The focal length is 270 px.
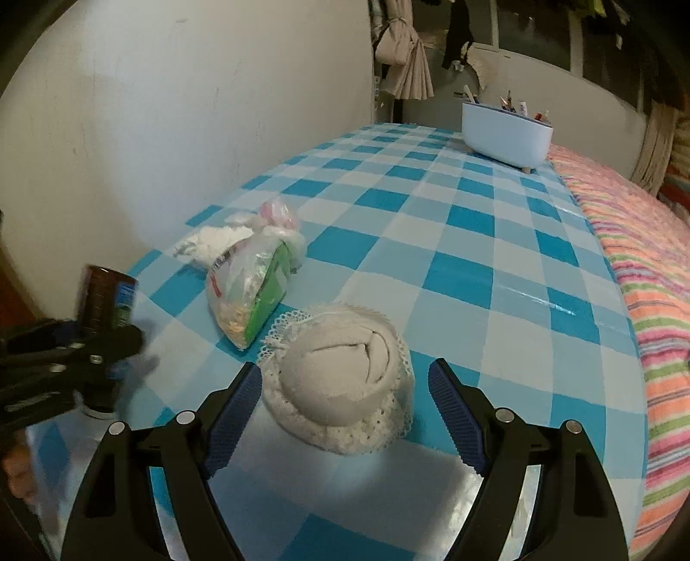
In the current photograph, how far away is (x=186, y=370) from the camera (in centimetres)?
15.3

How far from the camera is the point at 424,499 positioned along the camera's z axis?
0.095 m

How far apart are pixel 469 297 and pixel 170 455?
20.2 centimetres

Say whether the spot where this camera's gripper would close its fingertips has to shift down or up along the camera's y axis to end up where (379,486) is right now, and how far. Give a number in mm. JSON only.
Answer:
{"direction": "down", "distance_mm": 57}

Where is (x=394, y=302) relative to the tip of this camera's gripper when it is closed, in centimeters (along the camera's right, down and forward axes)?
(3.4, -3.0, 5.9)

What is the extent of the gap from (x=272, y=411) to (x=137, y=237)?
489mm

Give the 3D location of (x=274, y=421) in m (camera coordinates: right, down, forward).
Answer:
(-0.039, 0.070, 0.130)

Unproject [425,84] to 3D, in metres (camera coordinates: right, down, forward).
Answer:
(0.460, -1.197, 1.115)

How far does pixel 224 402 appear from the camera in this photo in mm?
80

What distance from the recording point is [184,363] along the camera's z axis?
15.6 centimetres

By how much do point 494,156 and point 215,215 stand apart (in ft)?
1.749

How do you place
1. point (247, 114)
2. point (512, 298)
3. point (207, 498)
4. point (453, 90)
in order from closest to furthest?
point (207, 498) < point (512, 298) < point (247, 114) < point (453, 90)

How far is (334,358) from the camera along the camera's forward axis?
0.112 m

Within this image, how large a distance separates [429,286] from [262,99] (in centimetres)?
69.1

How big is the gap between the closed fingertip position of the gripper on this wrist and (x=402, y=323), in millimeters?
61

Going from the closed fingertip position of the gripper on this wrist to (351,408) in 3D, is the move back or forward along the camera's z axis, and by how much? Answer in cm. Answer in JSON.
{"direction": "back", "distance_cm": 2.2}

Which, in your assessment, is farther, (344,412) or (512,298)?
(512,298)

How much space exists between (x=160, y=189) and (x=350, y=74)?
3.133 ft

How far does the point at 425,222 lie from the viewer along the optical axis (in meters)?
0.266

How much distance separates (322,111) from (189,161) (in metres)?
0.582

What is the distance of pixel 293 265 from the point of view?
204mm

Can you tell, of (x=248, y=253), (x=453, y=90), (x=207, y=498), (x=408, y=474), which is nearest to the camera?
(x=207, y=498)

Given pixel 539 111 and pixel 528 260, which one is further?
pixel 539 111

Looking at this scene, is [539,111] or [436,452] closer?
[436,452]

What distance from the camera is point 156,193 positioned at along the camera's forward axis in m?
0.405

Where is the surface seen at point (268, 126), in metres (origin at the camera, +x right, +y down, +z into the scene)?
(-0.216, -0.469, 0.615)

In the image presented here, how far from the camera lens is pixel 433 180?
35.4cm
